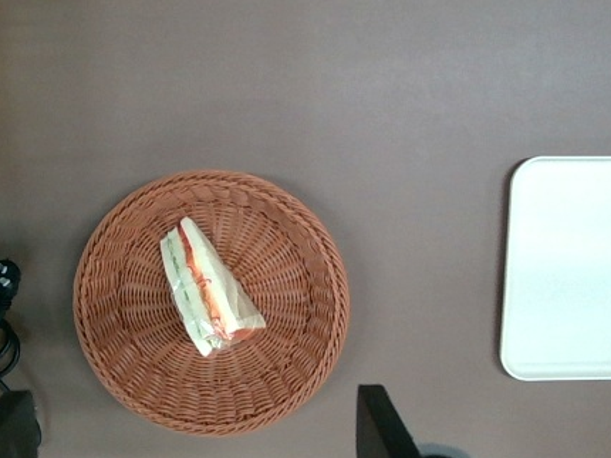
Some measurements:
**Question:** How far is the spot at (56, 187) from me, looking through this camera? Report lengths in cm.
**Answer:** 60.0

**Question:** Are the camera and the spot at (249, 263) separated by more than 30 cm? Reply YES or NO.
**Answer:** YES.

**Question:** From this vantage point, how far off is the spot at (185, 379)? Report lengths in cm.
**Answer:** 63.6

